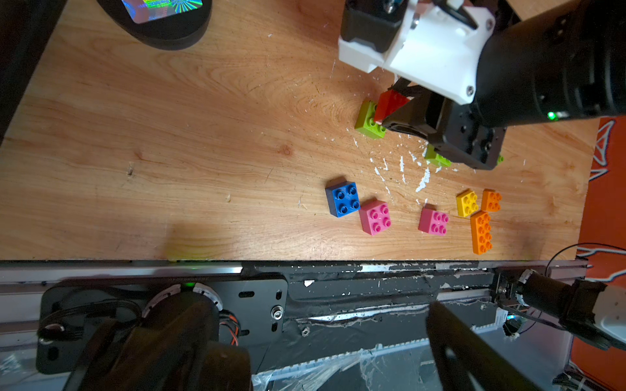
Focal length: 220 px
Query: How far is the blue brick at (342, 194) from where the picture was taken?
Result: 24.9cm.
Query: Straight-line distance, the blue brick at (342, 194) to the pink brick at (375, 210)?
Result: 4.8cm.
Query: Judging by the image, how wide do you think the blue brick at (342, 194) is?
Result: 3.6cm.
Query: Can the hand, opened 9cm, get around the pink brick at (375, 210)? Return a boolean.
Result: True
